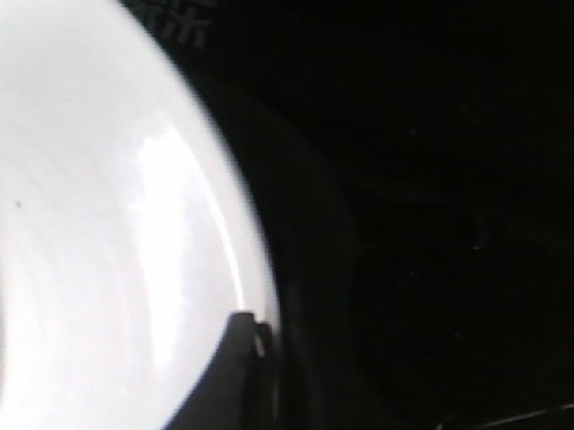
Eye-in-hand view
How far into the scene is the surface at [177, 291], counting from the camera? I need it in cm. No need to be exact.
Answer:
Roughly 13 cm.
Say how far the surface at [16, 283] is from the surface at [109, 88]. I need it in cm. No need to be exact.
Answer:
Around 5 cm.
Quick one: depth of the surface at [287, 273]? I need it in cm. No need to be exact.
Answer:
Roughly 16 cm from the viewpoint.
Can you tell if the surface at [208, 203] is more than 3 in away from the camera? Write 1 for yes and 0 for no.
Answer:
1
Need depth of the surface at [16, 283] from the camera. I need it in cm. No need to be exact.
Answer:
Somewhere near 14 cm.
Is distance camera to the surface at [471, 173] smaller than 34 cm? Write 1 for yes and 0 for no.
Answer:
1
